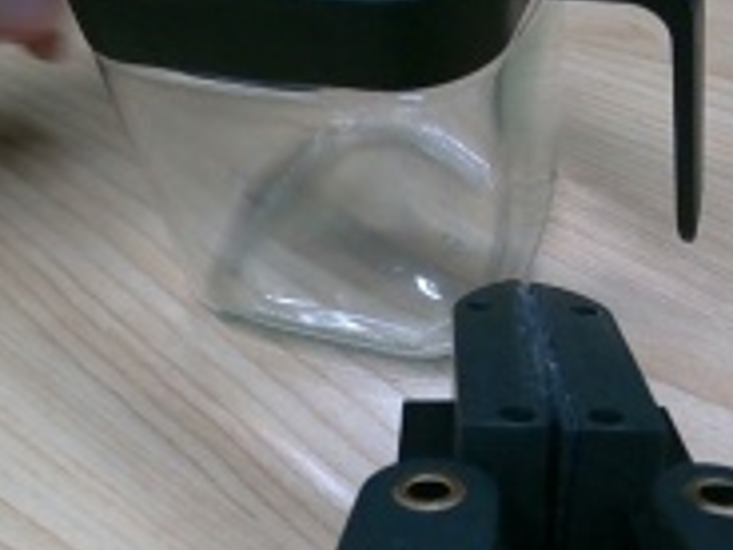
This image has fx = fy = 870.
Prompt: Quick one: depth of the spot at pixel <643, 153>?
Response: Looks like 8.6 inches.

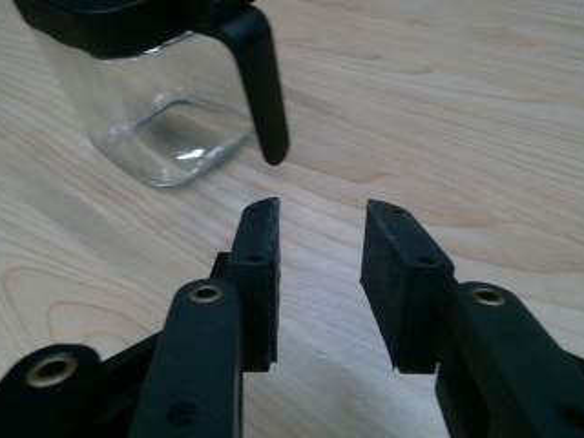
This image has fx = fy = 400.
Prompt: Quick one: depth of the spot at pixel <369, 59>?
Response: Looks like 10.2 inches.

